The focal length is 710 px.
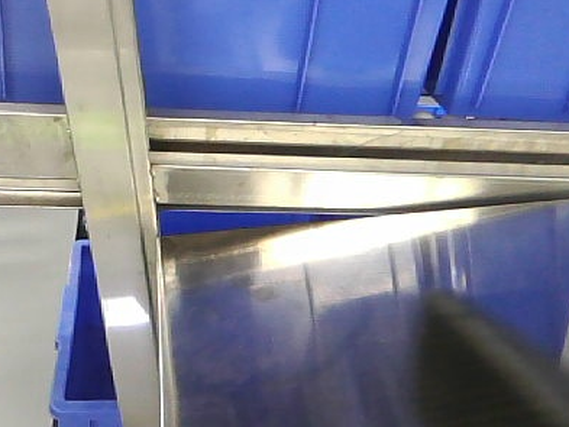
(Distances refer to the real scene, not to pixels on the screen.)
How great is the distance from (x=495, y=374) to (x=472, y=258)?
0.54 meters

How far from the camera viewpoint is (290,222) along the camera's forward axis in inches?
26.04

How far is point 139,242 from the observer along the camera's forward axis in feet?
2.08

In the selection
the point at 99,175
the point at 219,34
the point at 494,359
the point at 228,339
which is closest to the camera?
the point at 494,359

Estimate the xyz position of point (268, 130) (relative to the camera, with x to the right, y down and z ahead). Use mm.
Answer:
(-14, -78, 673)

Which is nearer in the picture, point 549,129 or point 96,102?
point 96,102

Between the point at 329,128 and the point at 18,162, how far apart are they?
0.960ft

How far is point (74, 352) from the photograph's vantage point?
0.95 meters

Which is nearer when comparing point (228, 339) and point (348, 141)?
point (228, 339)

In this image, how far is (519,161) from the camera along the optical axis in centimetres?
73.2

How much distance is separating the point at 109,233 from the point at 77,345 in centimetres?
39.9

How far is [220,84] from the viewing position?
27.17 inches

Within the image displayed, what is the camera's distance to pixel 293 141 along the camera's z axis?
68.4 cm

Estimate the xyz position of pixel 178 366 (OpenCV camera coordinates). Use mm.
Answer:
(-73, 105, 496)

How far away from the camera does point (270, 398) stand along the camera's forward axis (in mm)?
471

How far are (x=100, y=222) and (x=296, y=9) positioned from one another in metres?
0.27

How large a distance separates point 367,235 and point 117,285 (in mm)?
230

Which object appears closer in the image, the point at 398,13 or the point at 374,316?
the point at 374,316

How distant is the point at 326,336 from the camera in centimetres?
52.7

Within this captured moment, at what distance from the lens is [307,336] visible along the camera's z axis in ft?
1.73

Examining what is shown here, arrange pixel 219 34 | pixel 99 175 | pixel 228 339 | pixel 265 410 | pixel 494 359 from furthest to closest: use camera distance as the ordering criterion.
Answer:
pixel 219 34
pixel 99 175
pixel 228 339
pixel 265 410
pixel 494 359

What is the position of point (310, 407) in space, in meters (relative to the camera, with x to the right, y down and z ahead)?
(0.016, 0.122, 0.467)

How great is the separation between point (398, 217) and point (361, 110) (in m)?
0.12
